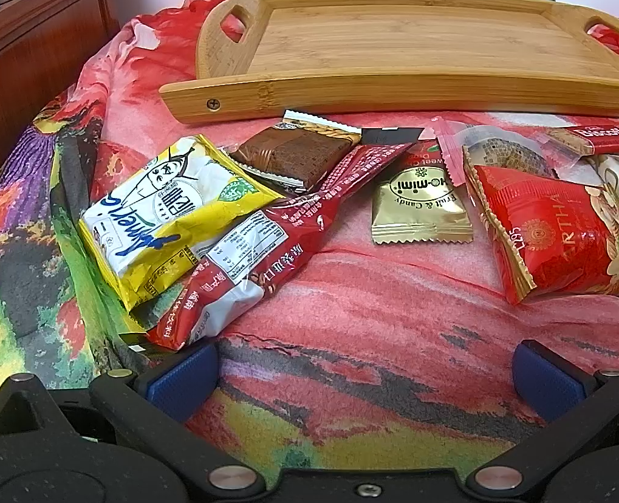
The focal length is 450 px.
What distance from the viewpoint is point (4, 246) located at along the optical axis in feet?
0.689

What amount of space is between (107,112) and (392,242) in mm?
235

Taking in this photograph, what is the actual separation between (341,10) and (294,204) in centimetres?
31.8

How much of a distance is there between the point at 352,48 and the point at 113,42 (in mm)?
316

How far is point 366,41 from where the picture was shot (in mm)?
324

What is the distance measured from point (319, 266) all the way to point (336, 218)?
25 mm

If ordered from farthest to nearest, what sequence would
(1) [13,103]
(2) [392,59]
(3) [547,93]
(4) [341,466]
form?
(1) [13,103] > (2) [392,59] > (3) [547,93] > (4) [341,466]

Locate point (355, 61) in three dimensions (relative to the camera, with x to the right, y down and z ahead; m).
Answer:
(0.029, -0.131, 0.293)

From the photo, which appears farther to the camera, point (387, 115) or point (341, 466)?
point (387, 115)

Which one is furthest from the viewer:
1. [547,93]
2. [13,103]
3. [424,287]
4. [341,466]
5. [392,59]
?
[13,103]

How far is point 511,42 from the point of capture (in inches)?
12.68

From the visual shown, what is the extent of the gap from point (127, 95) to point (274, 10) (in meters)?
0.194

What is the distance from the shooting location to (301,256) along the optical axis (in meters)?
0.172

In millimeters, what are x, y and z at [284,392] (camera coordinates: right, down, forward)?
(-9, 45, 141)

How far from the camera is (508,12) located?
0.401 meters

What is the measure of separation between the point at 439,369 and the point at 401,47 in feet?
0.851

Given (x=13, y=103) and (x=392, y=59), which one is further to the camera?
(x=13, y=103)

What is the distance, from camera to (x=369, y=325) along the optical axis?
156mm

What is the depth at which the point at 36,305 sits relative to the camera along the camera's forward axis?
17.8 centimetres

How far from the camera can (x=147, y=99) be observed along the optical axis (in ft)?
0.953

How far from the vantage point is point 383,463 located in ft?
0.399

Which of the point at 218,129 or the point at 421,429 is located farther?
the point at 218,129

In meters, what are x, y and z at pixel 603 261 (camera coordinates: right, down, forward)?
(0.101, 0.004, 0.133)
